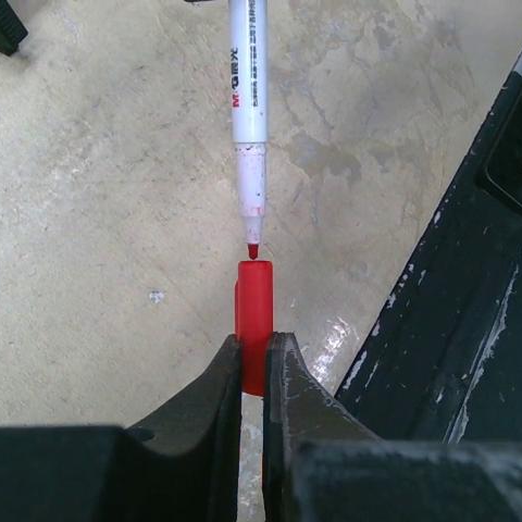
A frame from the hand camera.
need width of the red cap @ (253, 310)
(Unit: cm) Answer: ~1.2 cm
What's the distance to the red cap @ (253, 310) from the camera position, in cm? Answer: ~14.1 cm
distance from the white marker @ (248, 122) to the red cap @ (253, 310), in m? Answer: ~0.056 m
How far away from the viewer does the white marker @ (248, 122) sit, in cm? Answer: ~13.7 cm
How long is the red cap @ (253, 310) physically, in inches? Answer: ~1.6 in
